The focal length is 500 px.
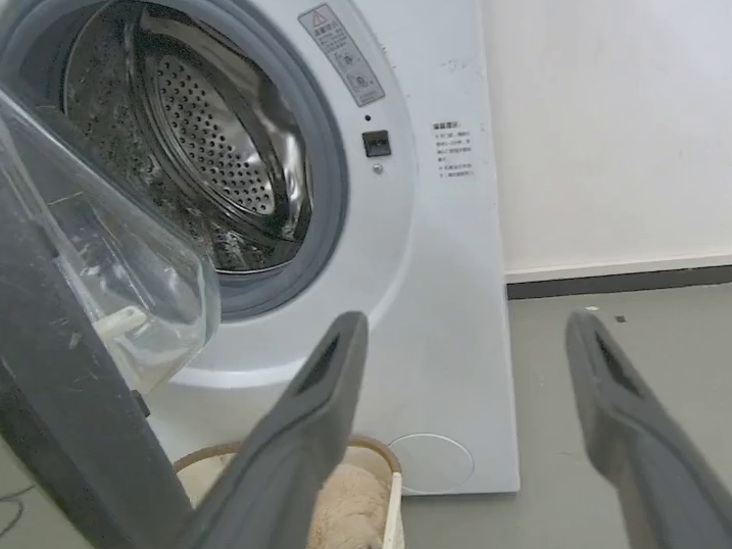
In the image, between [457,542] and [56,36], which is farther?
[457,542]

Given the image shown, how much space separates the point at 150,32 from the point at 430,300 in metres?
0.354

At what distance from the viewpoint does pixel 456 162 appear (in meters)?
0.426

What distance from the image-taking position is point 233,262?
58.2cm

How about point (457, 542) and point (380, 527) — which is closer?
point (380, 527)

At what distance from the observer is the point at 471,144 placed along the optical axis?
16.35 inches

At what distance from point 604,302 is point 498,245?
64.3 centimetres

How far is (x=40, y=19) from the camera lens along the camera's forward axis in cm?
47.3

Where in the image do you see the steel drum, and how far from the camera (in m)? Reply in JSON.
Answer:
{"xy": [214, 150], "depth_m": 0.530}

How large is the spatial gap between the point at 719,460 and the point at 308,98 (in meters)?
0.680

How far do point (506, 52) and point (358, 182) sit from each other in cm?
52.5

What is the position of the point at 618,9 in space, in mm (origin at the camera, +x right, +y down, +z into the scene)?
(405, -432, 767)

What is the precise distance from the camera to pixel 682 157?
84.3cm

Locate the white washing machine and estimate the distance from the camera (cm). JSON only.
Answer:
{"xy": [429, 272], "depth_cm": 48.4}

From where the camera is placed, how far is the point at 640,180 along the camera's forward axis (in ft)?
2.883

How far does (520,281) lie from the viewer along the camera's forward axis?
101.2cm

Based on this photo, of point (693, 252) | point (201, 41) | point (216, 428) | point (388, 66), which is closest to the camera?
point (388, 66)

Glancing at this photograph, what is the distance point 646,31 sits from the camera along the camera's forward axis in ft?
2.524

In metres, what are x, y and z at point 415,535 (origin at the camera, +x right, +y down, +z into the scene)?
(0.061, 0.337, 0.628)
